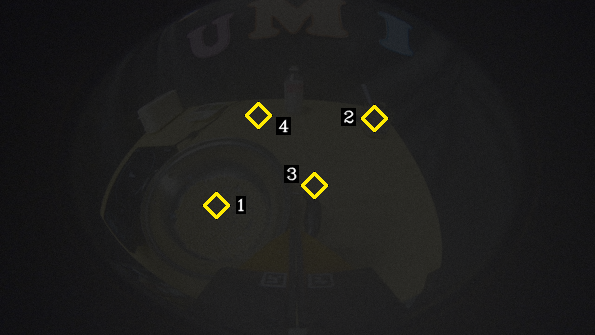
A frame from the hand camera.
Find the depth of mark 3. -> ~288 millimeters
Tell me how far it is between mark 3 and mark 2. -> ~297 millimeters
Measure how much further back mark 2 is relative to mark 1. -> ~124 millimeters
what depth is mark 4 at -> ~482 millimeters
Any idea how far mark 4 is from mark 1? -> ~377 millimeters
